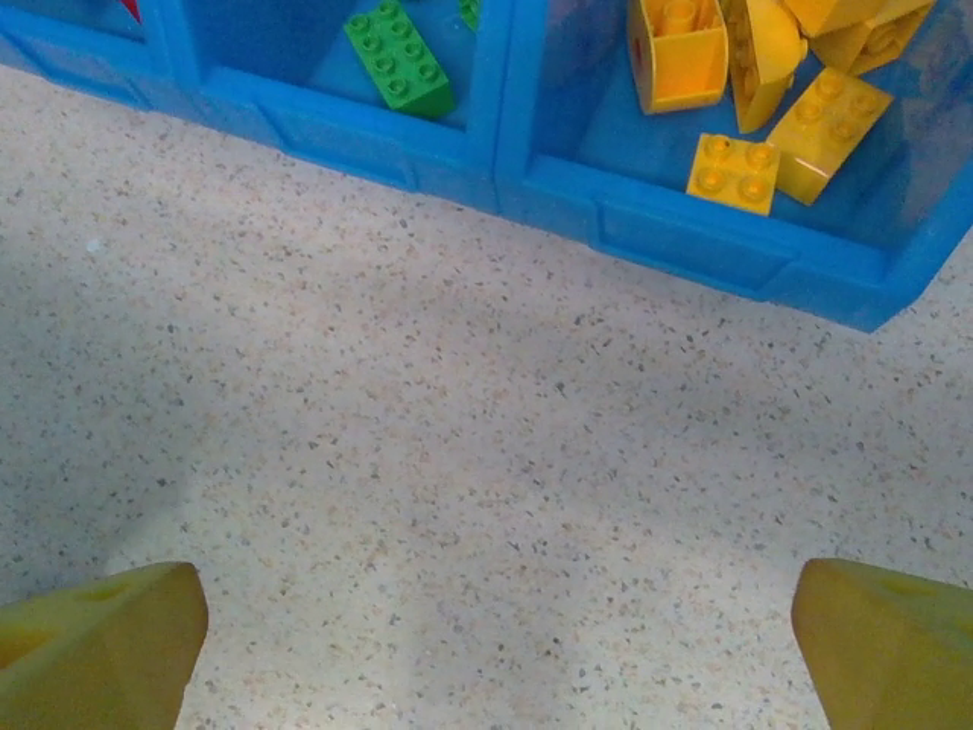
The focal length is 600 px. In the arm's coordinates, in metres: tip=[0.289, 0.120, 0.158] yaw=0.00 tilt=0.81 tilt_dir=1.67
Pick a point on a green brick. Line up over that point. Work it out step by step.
Green brick: at (399, 58)
Where the gripper would land: (536, 589)
Offset right in the image ≈ -0.057 m
Offset up in the image ≈ 0.245 m
Image right, in the arm's axes = (cos(yaw), sin(yaw)) = (cos(0.00), sin(0.00)) = (1.000, 0.000)
Image up, in the arm's axes = (-sin(yaw), cos(yaw)) = (0.000, 1.000)
Move = offset right * image right + offset up * image up = -0.057 * (1.000, 0.000) + 0.245 * (0.000, 1.000) = (-0.057, 0.245) m
New position = tip + move = (0.289, 0.120) + (-0.057, 0.245) = (0.232, 0.365) m
Distance to move = sqrt((-0.057)^2 + 0.245^2) = 0.252 m
Lined up before the move (within 0.02 m)? 0.252 >= 0.02, so no
